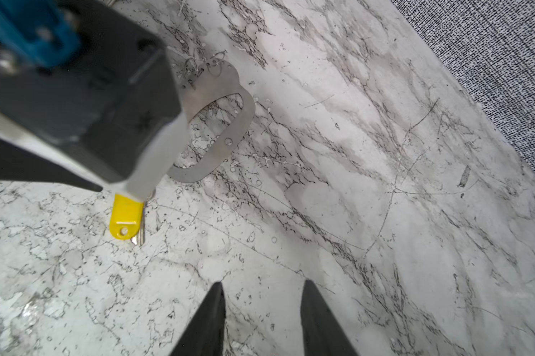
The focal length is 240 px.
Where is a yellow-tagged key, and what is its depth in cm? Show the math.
Position in the image: (126, 214)
Edges: (111, 215), (141, 221)
Apparent size = √((141 - 111)² + (221 - 215)²) = 31 px
True size ≈ 2.3 cm
Depth = focal length × true size / apparent size = 240 × 2.3 / 31 = 17.8 cm
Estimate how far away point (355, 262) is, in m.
0.247
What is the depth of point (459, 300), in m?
0.270
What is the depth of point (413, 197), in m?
0.299
